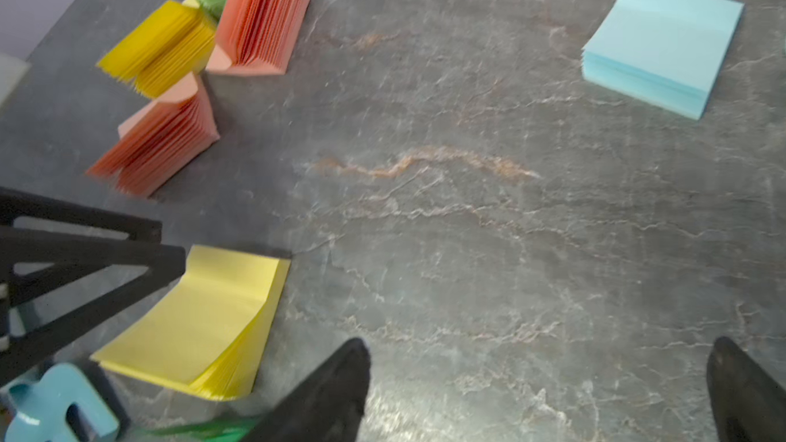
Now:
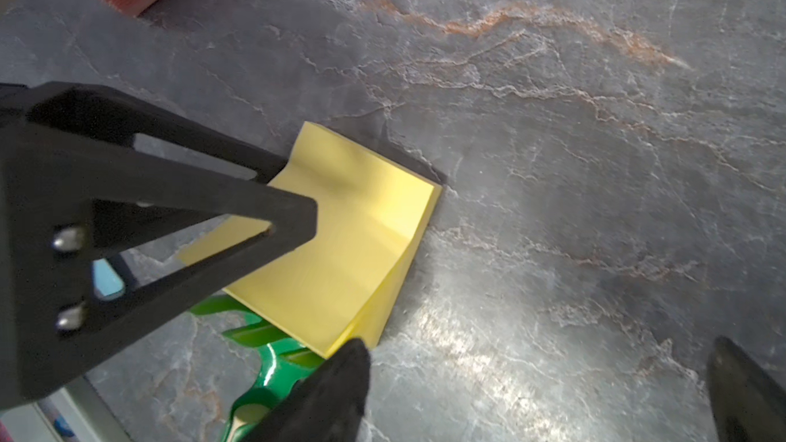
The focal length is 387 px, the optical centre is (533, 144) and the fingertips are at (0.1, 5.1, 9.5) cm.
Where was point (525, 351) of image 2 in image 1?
[438, 421]
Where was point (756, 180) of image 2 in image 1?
[591, 251]
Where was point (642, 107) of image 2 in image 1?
[510, 210]
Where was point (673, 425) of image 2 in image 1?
out of view
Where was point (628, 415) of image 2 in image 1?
out of view
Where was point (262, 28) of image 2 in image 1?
[240, 193]
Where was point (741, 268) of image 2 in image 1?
[588, 321]
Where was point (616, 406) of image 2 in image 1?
out of view
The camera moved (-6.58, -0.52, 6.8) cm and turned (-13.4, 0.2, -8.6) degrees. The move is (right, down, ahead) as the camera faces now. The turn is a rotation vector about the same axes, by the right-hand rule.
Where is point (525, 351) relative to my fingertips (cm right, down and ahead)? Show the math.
In image 1: (438, 421)
Lens distortion: small
Corrected for the turn = (438, 421) rotated by (13.4, -0.2, 8.6) degrees = (419, 288)
Disparity in x = 419 − 525 = -106 px
Pixels from centre = 419 − 533 = -114 px
Depth = (focal length × move right − pixels from centre × move ahead) / disparity = (387 × (-6.58) − (-114) × 6.8) / (-106) = (-2546.46 − (-775.2)) / (-106) = -1771.26 / (-106) = 16.7 cm
Right of the camera ≈ -0.4 cm
Down from the camera ≈ 8.3 cm
Offset = (right, down, depth) − fingertips = (-0.4, 8.3, 16.7) − (0.1, 5.1, 9.5) = (-0.5, 3.2, 7.2) cm
Is that point where the fingertips would close? no
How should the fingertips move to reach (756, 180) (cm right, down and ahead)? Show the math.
In image 1: (591, 251)
Lens distortion: small
Corrected for the turn = (591, 251) rotated by (13.4, -0.2, 8.6) degrees = (578, 165)
Disparity in x = 578 − 756 = -178 px
Pixels from centre = 578 − 533 = 45 px
Depth = (focal length × move right − pixels from centre × move ahead) / disparity = (387 × (-6.58) − 45 × 6.8) / (-178) = (-2546.46 − 306) / (-178) = -2852.46 / (-178) = 16.0 cm
Right of the camera = (x − centre x) × depth / focal length = (756 − 533) × 16.0 / 387 = 9.2 cm
Down from the camera = (y − centre y) × depth / focal length = (180 − 144) × 16.0 / 387 = 1.5 cm
Offset = (right, down, depth) − fingertips = (9.2, 1.5, 16.0) − (0.1, 5.1, 9.5) = (9.1, -3.6, 6.5) cm
Is that point where the fingertips would close? no
